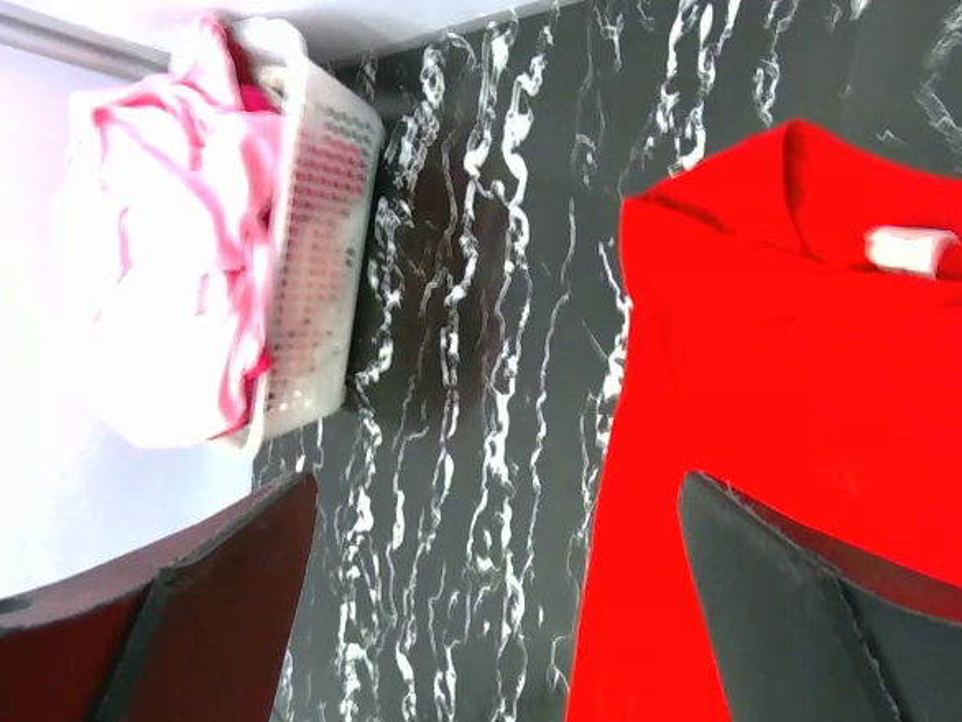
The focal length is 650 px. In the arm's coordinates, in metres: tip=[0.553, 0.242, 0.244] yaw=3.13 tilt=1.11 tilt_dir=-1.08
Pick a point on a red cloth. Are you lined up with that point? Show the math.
Red cloth: pixel (849, 390)
Where the gripper would land if it went straight down: (822, 449)
Offset right in the picture ≈ 0.013 m
Offset up in the picture ≈ 0.027 m
Picture right, in the arm's axes = (cos(yaw), sin(yaw)) = (cos(3.13), sin(3.13)) = (-1.000, 0.012)
Picture up, in the arm's axes = (-sin(yaw), cos(yaw)) = (-0.012, -1.000)
Move = offset right * picture right + offset up * picture up = 0.013 * (-1.000, 0.012) + 0.027 * (-0.012, -1.000) = (-0.013, -0.027) m
Goal = tip + move = (0.553, 0.242) + (-0.013, -0.027) = (0.540, 0.215) m
Length of the move = sqrt((-0.013)^2 + (-0.027)^2) = 0.030 m
Lined up (within 0.02 m)? 0.030 >= 0.02, so no
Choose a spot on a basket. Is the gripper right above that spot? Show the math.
Basket: pixel (334, 132)
Where the gripper would land if it went straight down: (822, 449)
Offset right in the picture ≈ -0.337 m
Offset up in the picture ≈ 0.243 m
Picture right, in the arm's axes = (cos(yaw), sin(yaw)) = (cos(3.13), sin(3.13)) = (-1.000, 0.012)
Picture up, in the arm's axes = (-sin(yaw), cos(yaw)) = (-0.012, -1.000)
Move = offset right * picture right + offset up * picture up = -0.337 * (-1.000, 0.012) + 0.243 * (-0.012, -1.000) = (0.334, -0.247) m
Goal = tip + move = (0.553, 0.242) + (0.334, -0.247) = (0.887, -0.005) m
Length of the move = sqrt(0.334^2 + (-0.247)^2) = 0.415 m
Lined up (within 0.02 m)? 0.415 >= 0.02, so no
